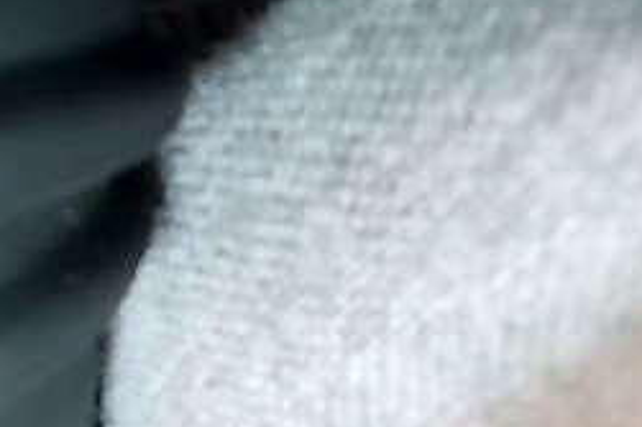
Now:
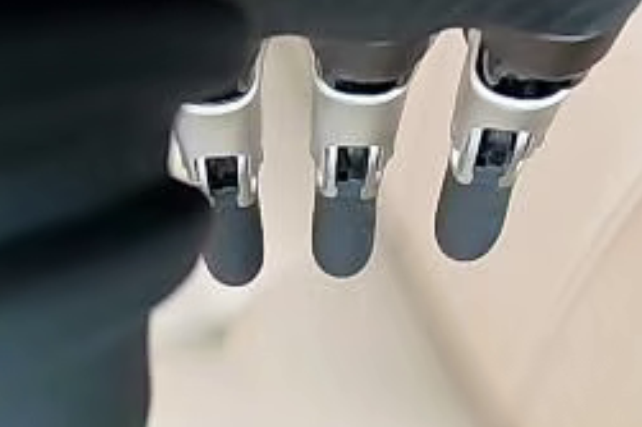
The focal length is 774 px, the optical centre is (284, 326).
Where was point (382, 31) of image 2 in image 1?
on the gripper
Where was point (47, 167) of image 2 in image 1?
on the gripper
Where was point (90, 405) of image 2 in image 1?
on the gripper
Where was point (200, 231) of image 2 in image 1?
on the gripper
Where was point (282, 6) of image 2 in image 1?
on the gripper
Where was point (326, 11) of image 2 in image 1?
on the gripper
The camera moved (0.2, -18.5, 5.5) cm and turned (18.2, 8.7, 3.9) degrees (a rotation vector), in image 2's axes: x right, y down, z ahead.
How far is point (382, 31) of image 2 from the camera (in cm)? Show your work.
Match in image 1: it moves with the camera, so can't triangulate
Estimated depth ≈ 7.9 cm
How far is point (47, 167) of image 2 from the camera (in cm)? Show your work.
Match in image 1: it moves with the camera, so can't triangulate
Estimated depth ≈ 4.5 cm
